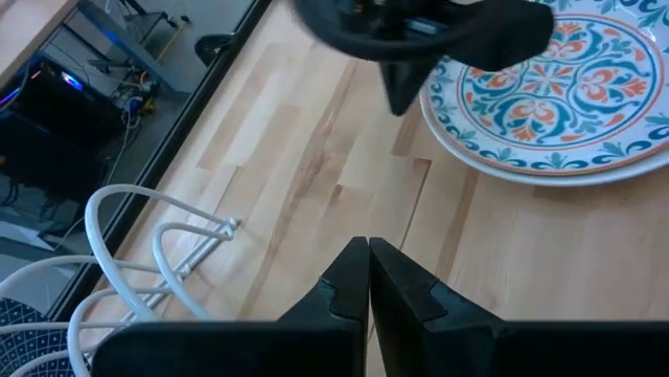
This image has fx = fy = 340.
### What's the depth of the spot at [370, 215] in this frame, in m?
0.317

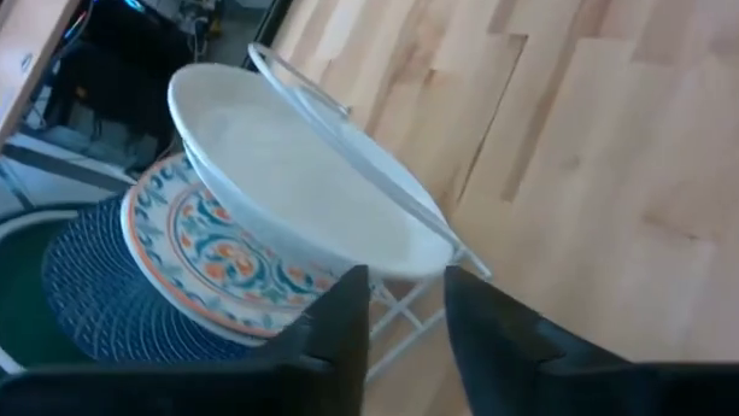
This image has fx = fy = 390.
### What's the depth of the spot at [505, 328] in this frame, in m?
0.069

